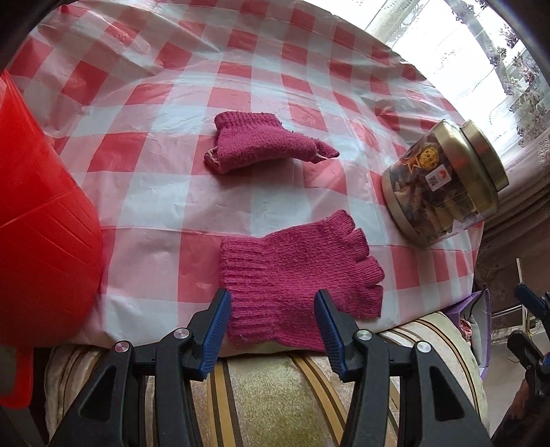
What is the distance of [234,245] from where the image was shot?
0.484 ft

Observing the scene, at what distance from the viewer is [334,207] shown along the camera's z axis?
8.35 inches

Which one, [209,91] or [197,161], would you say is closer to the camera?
[197,161]

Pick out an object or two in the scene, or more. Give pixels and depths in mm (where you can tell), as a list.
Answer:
- table [241,41]
- jar [447,185]: 167 mm
- cushion [275,395]: 107 mm

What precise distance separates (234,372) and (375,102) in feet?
1.760

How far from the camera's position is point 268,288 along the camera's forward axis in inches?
5.57

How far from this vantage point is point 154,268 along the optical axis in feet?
0.447

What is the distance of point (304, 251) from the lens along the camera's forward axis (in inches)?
6.77

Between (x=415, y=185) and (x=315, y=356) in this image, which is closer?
(x=315, y=356)

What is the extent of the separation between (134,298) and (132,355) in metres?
0.073

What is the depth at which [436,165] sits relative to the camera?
0.170 meters

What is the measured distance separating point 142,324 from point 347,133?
343 mm

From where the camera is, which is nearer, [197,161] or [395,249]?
[197,161]

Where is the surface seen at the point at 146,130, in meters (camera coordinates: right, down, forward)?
(-0.132, -0.113, 0.176)

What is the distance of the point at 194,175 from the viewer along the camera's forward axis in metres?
0.174

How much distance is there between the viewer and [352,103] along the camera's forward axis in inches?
13.76

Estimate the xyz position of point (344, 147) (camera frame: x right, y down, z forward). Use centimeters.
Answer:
(10.1, -12.5, 26.2)

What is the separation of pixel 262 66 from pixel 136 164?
0.995ft
